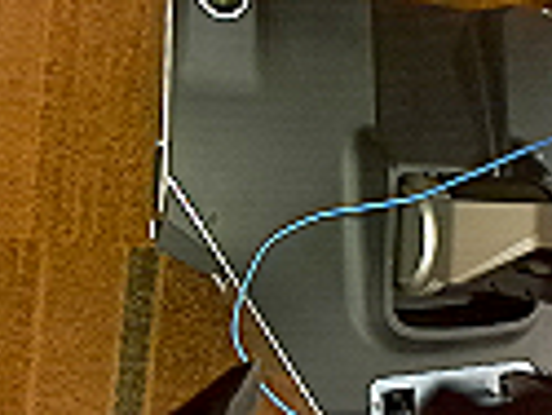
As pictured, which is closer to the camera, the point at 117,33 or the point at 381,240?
the point at 381,240

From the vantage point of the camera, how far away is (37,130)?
657mm

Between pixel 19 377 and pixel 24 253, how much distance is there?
0.196m

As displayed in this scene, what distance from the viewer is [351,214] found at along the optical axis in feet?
1.344

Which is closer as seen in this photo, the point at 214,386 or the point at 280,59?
the point at 214,386

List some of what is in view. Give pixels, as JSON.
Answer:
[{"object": "blue cable", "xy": [342, 214]}]

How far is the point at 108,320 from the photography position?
2.253ft

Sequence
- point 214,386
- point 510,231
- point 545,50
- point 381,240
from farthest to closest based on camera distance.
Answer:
point 545,50, point 381,240, point 510,231, point 214,386

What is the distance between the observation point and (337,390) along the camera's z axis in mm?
415

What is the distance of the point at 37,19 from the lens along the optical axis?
0.651 meters

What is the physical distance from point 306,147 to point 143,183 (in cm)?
36.1

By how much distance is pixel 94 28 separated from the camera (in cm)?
66.4

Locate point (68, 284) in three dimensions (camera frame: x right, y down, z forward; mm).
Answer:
(-329, 124, 674)

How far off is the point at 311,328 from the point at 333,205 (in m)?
0.130

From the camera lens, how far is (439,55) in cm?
52.2

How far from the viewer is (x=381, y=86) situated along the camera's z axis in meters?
0.494

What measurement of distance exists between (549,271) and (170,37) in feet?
1.320

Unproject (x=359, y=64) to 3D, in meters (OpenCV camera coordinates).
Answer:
(0.097, -0.165, 0.454)
